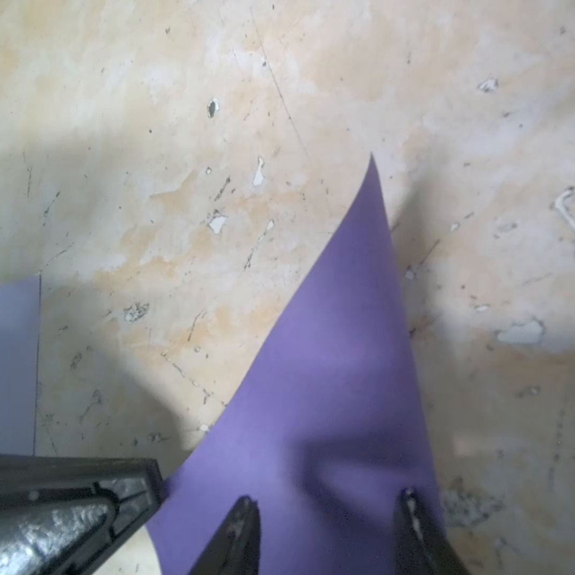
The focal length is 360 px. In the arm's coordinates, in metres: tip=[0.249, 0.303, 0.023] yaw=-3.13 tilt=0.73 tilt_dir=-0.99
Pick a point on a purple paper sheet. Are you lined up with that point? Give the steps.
Purple paper sheet: at (316, 443)
Spot straight below the gripper: (328, 506)
Gap right in the picture ≈ -0.004 m
Gap up in the picture ≈ 0.016 m
Picture right, in the arm's axes = (cos(yaw), sin(yaw)) = (cos(-3.13), sin(-3.13)) = (-1.000, -0.012)
Picture up, in the arm's axes = (-sin(yaw), cos(yaw)) = (0.012, -1.000)
Move = gap right × picture right + gap up × picture up = -0.004 × (-1.000, -0.012) + 0.016 × (0.012, -1.000) = (0.004, -0.016) m
New position = tip + move = (0.249, 0.303) + (0.004, -0.016) = (0.253, 0.287) m
Distance to move = √(0.004² + (-0.016)²) = 0.016 m
Lined up (within 0.02 m)? 0.016 < 0.02, so yes
